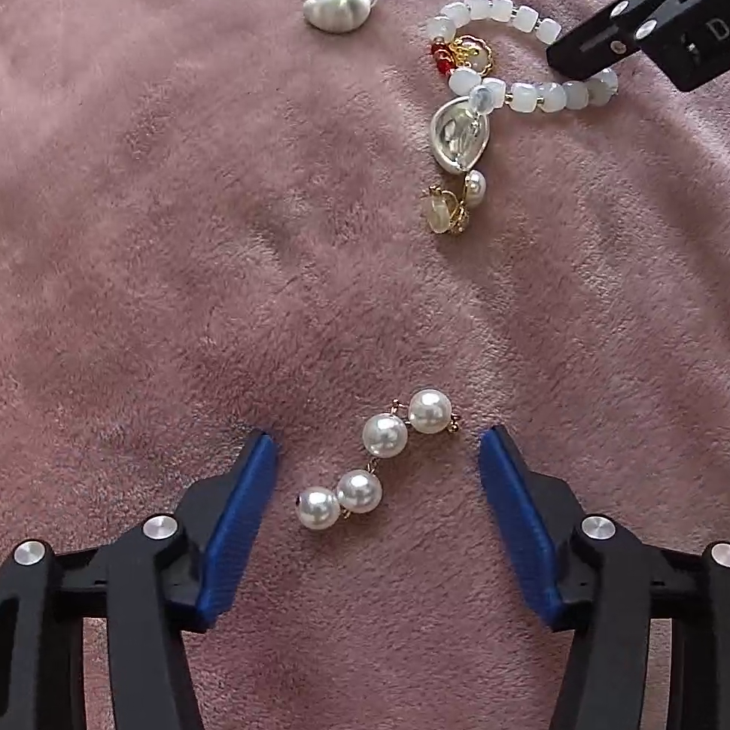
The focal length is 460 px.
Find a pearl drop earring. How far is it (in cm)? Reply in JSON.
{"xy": [357, 493], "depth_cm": 11.2}
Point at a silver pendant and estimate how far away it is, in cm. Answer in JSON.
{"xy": [336, 10], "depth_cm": 13.7}
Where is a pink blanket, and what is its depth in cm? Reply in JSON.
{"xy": [194, 251], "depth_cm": 12.6}
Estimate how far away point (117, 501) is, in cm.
11.2
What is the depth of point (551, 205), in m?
0.126
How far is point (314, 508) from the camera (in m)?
0.112
